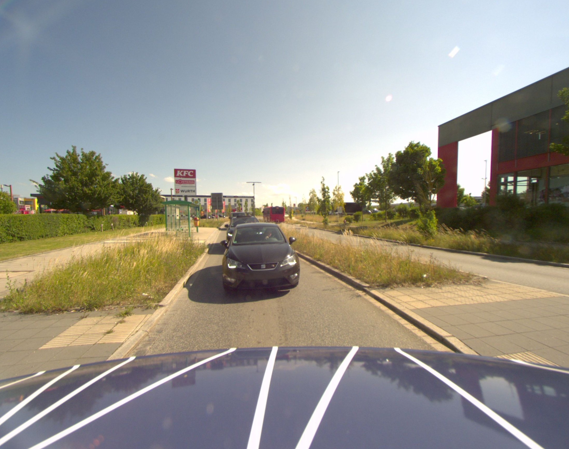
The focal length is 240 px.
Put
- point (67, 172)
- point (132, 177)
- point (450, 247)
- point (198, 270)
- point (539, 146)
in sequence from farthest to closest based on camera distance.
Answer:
point (132, 177), point (539, 146), point (67, 172), point (450, 247), point (198, 270)

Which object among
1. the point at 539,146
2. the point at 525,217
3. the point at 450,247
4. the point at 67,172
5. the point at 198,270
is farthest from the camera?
the point at 539,146

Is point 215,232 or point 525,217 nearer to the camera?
point 525,217

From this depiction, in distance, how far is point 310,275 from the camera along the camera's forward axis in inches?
271

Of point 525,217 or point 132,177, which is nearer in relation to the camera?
point 525,217

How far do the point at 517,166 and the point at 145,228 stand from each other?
3607cm

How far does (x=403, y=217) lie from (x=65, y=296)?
35.3 metres

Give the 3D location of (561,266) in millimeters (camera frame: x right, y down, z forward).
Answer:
(8792, 1339, 7894)

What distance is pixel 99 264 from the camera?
6848 millimetres

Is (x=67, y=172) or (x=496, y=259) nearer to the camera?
(x=496, y=259)

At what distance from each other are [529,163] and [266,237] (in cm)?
2661

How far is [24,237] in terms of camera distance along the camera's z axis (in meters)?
12.0

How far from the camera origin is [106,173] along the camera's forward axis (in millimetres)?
18731

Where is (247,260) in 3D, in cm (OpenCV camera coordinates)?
(-78, 75, 487)

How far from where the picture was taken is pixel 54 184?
641 inches

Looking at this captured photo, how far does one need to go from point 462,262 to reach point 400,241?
6.02 m

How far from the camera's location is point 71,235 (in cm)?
1568

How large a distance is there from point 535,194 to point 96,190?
3780 cm

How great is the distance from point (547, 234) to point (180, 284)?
1912 centimetres

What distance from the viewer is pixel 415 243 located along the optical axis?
13712mm

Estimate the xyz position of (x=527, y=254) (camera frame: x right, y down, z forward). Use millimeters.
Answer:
(8974, 1110, 9148)

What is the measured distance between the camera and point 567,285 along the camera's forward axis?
598cm

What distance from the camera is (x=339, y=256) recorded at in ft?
25.6
